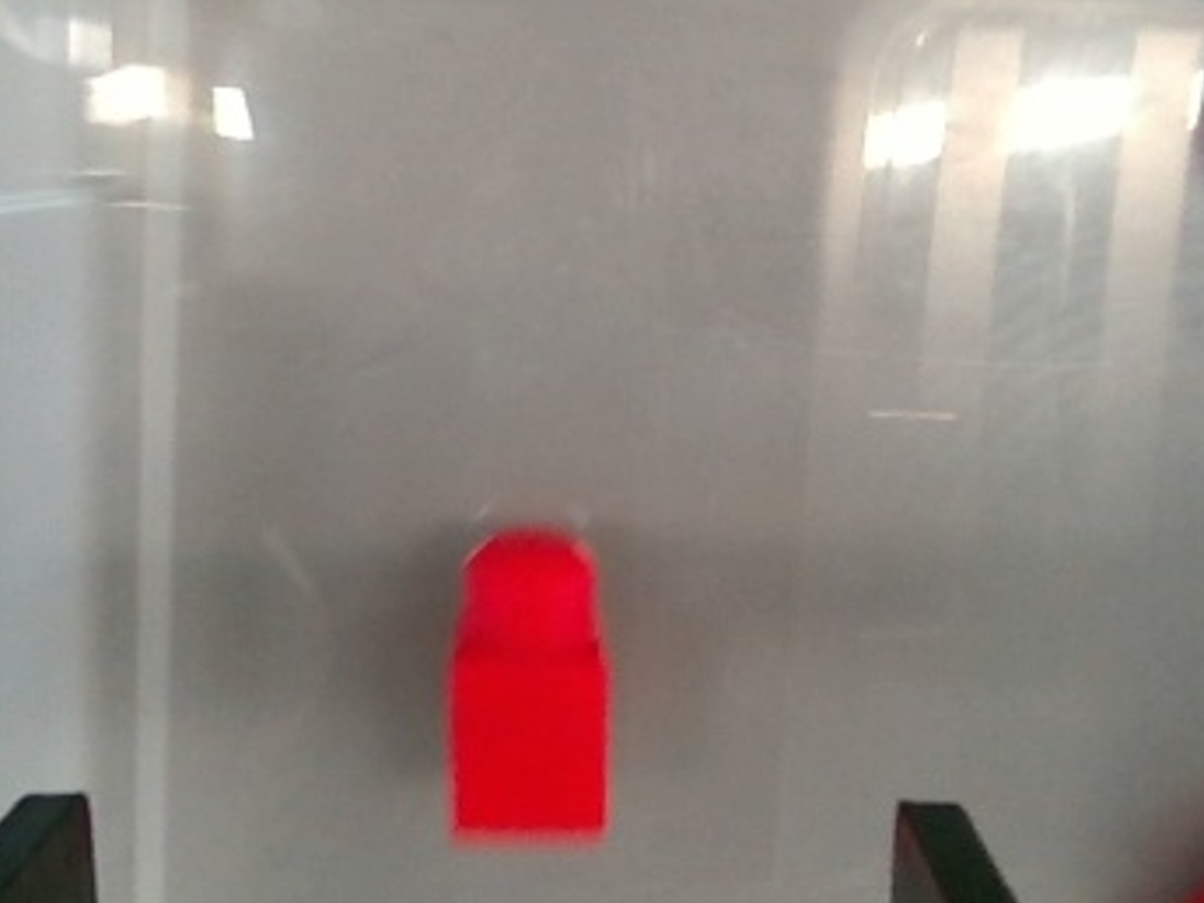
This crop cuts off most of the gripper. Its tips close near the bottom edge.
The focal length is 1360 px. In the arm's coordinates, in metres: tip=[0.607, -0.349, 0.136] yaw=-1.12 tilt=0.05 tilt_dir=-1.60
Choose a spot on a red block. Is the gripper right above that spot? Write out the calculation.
Red block: pixel (533, 687)
Going straight down, the gripper lands at: (503, 625)
Gap right in the image ≈ 0.006 m
Gap up in the image ≈ -0.011 m
Image right, in the arm's axes = (cos(yaw), sin(yaw)) = (cos(-1.12), sin(-1.12)) = (0.436, -0.900)
Image up, in the arm's axes = (-sin(yaw), cos(yaw)) = (0.900, 0.436)
Move = gap right × image right + gap up × image up = 0.006 × (0.436, -0.900) + (-0.011) × (0.900, 0.436) = (-0.007, -0.010) m
Target = tip + move = (0.607, -0.349) + (-0.007, -0.010) = (0.600, -0.359) m
Length of the move = √((-0.007)² + (-0.010)²) = 0.012 m
Lined up (within 0.02 m)? 0.012 < 0.02, so yes
